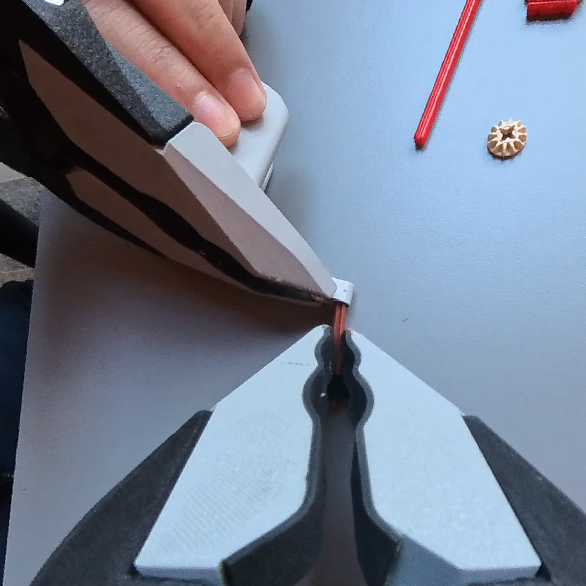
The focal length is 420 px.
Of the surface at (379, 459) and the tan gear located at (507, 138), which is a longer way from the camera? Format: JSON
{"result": "tan gear located at (507, 138)"}
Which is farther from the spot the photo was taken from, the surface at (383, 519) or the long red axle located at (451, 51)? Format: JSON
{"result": "long red axle located at (451, 51)"}
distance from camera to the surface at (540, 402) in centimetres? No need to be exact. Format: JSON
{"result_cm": 12}
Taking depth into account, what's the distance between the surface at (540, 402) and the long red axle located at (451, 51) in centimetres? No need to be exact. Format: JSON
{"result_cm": 13}
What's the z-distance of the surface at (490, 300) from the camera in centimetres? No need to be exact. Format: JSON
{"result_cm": 14}
